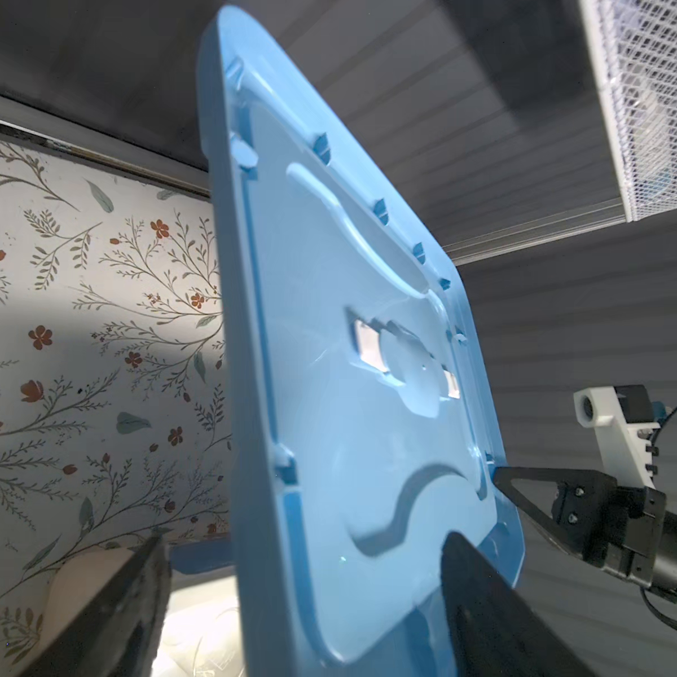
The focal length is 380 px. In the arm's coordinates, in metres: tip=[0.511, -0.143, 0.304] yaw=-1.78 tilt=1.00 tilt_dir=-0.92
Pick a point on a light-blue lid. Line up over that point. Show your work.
Light-blue lid: pixel (365, 426)
Going straight down, the gripper lands at: (29, 477)
Error right in the picture ≈ 0.059 m
Error up in the picture ≈ 0.031 m
Picture right, in the arm's axes = (cos(yaw), sin(yaw)) = (cos(-1.78), sin(-1.78)) = (-0.208, -0.978)
Picture up, in the arm's axes = (-sin(yaw), cos(yaw)) = (0.978, -0.208)
Move = error right * picture right + error up * picture up = 0.059 * (-0.208, -0.978) + 0.031 * (0.978, -0.208) = (0.018, -0.064) m
Target = tip + move = (0.511, -0.143) + (0.018, -0.064) = (0.529, -0.207) m
Distance to move = sqrt(0.018^2 + (-0.064)^2) = 0.066 m
Lined up before moving (within 0.02 m)? 0.066 >= 0.02, so no
